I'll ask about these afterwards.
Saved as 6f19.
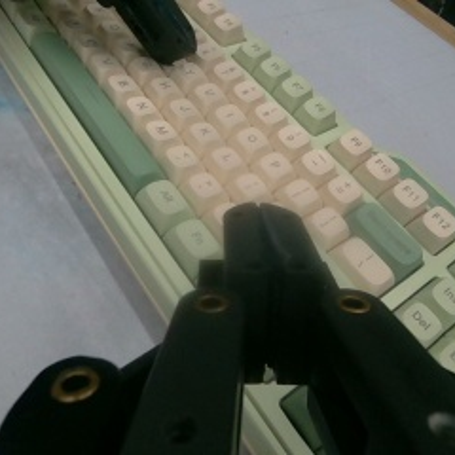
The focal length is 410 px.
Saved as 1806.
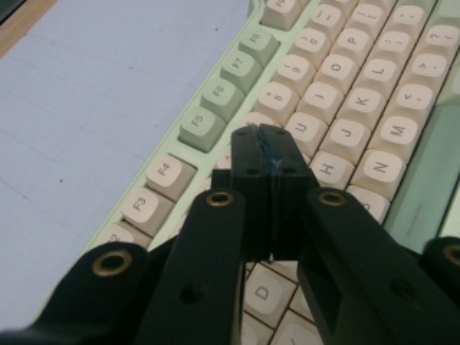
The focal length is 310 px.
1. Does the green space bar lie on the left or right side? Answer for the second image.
right
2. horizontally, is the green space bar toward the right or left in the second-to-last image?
left
